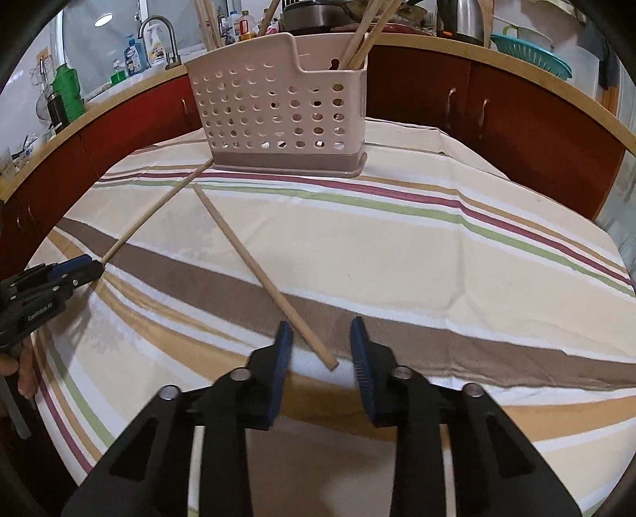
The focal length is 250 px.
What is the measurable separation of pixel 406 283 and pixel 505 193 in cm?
19.2

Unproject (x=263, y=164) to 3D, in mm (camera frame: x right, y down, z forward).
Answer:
(-60, -111, 240)

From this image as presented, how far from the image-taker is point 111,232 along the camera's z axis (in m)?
0.213

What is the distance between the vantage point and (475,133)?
0.399 meters

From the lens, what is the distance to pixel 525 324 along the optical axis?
0.113m

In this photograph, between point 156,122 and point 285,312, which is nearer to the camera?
point 285,312

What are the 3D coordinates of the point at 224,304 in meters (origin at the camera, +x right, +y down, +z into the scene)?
(-0.059, 0.023, 0.143)

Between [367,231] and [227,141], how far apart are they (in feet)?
0.609

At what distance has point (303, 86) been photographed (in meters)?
0.163

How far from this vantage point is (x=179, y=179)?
264mm

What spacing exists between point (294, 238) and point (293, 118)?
0.117m

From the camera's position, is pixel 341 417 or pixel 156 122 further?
pixel 156 122

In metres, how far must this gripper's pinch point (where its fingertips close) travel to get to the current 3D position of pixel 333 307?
0.018

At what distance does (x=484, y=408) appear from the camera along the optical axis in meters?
0.054

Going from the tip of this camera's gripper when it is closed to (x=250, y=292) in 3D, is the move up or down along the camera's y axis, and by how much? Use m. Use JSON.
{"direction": "up", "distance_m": 0.021}

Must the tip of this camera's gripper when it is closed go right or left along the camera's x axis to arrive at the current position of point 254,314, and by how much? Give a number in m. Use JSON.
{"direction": "left", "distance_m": 0.039}

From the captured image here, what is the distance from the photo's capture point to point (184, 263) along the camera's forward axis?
16.9 cm

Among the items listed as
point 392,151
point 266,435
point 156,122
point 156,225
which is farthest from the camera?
point 156,122

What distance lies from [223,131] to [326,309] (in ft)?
0.719

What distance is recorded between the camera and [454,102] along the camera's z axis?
1.266 feet

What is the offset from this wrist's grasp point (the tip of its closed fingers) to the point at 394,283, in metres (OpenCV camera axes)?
(0.045, -0.027, 0.014)

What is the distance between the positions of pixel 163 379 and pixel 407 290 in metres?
0.157

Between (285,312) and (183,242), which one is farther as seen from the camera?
(183,242)

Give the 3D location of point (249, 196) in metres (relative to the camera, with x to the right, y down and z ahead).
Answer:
(-0.065, -0.067, 0.216)

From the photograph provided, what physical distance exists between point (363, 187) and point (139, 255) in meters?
0.216

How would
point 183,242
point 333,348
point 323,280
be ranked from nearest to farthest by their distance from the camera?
point 333,348
point 323,280
point 183,242

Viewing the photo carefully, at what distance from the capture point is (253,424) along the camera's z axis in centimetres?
6.3
